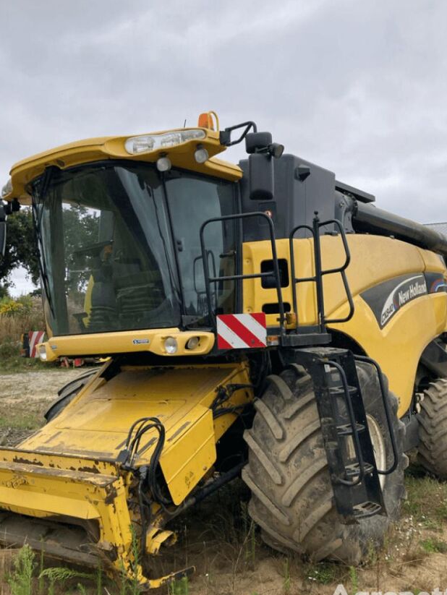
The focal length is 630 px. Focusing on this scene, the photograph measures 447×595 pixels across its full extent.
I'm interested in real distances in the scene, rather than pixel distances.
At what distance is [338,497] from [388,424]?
93 cm

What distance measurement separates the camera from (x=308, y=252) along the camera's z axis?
4499 mm

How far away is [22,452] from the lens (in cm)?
369

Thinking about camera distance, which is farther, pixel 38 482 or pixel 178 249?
pixel 178 249

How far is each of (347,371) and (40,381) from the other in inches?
435

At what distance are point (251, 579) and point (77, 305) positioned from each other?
2.10 meters

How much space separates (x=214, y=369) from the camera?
4.55 metres

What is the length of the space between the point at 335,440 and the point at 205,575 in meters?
1.15

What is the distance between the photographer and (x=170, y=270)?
161 inches

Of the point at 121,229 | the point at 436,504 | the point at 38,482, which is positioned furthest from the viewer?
the point at 436,504

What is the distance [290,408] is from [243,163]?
202cm

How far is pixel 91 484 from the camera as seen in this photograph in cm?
320

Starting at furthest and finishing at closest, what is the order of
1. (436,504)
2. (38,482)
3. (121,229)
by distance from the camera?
1. (436,504)
2. (121,229)
3. (38,482)

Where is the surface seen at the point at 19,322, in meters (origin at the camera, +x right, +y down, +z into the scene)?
(-5.62, 0.69, 17.31)

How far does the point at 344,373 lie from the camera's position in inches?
152

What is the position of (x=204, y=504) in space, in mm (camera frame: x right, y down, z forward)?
(-157, 1695, 5193)

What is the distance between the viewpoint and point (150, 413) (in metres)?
4.06

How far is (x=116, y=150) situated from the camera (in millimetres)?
3978

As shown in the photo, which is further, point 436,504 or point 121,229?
point 436,504

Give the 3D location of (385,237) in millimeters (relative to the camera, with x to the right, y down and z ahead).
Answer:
(1504, -559, 5833)

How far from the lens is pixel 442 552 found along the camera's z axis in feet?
13.9

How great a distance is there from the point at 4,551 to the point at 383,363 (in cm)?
315
